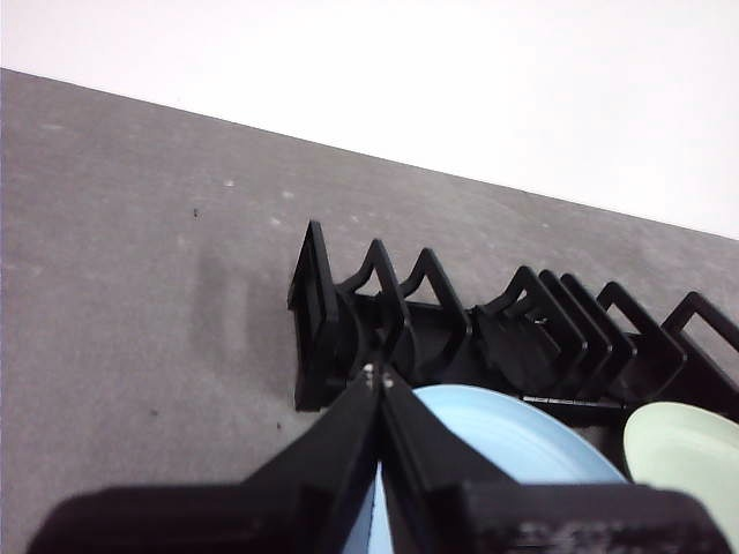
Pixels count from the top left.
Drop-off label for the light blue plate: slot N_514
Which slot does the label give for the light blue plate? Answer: Slot N_514
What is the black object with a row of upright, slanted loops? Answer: It is a dish rack.
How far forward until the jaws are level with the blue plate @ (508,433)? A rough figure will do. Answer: I'd say 210 millimeters.
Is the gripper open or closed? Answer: The gripper is closed.
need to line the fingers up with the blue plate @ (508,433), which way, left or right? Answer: Going by the photo, right.
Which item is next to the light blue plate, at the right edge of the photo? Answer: A pale green plate
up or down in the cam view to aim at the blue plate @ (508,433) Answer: Should be down.
